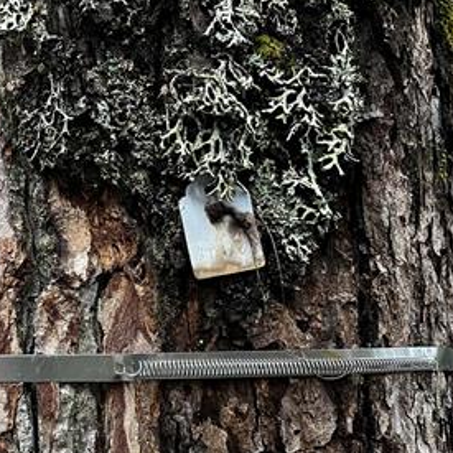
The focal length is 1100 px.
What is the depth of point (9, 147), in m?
0.580
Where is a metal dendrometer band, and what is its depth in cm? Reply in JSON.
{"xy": [149, 366], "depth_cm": 57.1}
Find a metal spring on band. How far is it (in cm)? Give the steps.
Position in the image: (272, 368)
Edge pixels: (127, 374), (437, 364)
Apparent size = √((437 − 127)² + (374 − 364)²) = 310 px
Actual size ≈ 16.2 cm
Depth = focal length × actual size ÷ apparent size = 1100 × 16.2 ÷ 310 = 57.5 cm
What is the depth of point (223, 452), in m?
0.578
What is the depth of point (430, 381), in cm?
62.7
